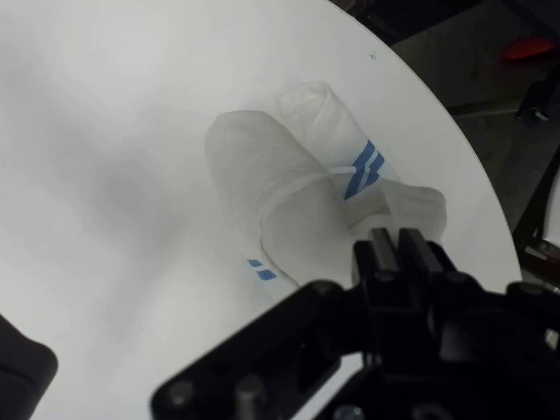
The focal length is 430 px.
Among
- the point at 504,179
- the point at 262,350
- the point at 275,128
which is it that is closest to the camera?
the point at 262,350

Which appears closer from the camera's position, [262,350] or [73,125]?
[262,350]

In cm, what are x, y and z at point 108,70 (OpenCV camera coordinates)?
(-13.4, -10.9, 34.9)

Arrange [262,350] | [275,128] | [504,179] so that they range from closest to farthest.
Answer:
[262,350] < [275,128] < [504,179]

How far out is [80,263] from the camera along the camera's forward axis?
36.9cm

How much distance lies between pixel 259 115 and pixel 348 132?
8.0cm

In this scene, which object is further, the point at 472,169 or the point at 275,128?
the point at 472,169

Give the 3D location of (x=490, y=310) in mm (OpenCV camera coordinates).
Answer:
(53, 25, 103)

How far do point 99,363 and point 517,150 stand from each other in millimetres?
1130

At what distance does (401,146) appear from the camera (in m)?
0.393

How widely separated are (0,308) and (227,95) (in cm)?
25.2

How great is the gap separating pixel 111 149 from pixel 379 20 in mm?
444

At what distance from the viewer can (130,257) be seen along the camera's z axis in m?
0.374

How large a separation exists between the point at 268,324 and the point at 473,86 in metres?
1.207

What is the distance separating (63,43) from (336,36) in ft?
0.710

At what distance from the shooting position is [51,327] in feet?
1.225

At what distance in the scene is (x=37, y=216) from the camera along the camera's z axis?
35.9 cm

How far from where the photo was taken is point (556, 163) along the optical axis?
79.5 cm

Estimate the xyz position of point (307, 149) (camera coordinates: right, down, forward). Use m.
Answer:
(0.025, -0.054, 0.377)

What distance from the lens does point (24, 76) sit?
342mm

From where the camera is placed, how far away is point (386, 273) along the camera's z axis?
129 millimetres

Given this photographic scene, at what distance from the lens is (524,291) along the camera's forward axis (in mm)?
115

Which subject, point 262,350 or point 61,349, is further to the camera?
point 61,349
